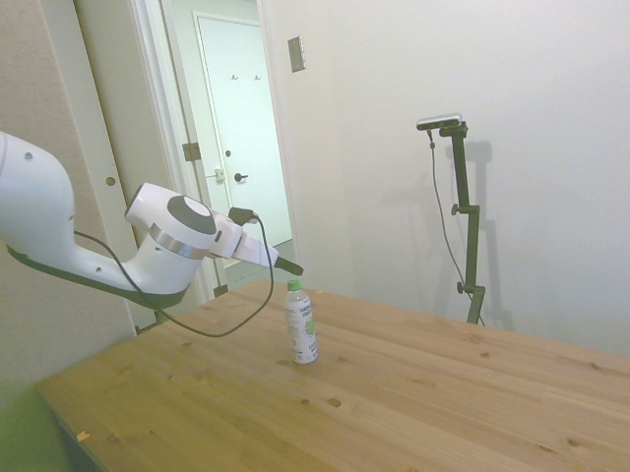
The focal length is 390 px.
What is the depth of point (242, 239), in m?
0.69
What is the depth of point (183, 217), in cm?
58.3
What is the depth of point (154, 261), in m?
0.59
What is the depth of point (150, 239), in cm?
59.2
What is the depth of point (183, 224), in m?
0.58
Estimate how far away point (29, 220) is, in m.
0.43
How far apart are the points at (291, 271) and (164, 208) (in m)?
0.29
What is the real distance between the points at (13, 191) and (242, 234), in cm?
33.9
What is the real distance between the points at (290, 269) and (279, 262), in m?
0.04
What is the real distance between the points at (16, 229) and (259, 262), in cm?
35.5
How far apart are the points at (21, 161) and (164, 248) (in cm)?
21.3
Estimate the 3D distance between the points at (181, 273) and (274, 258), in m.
0.17
